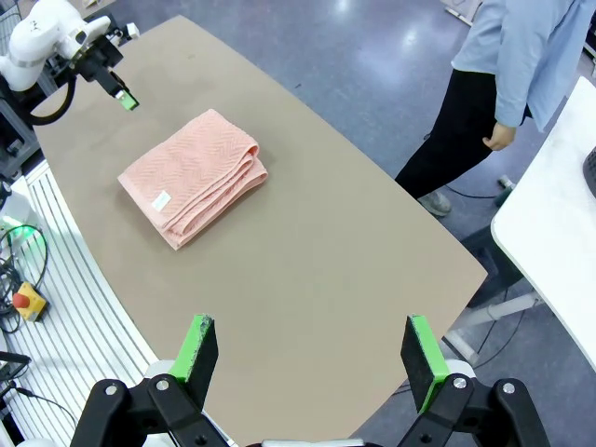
In standard pixel coordinates, does the small white tag at 160,202 have a larger x-coordinate than the light blue sleeve at 531,20?
1) yes
2) no
2)
If the robot must leave behind whichever item appears nearer the top of the photo, which of the light blue sleeve at 531,20 or the small white tag at 160,202 does it take?
1) the small white tag
2) the light blue sleeve
1)
Would the centre of the photo get closer to the small white tag at 160,202 if the small white tag at 160,202 were nudged slightly rightward?
1) yes
2) no
1)
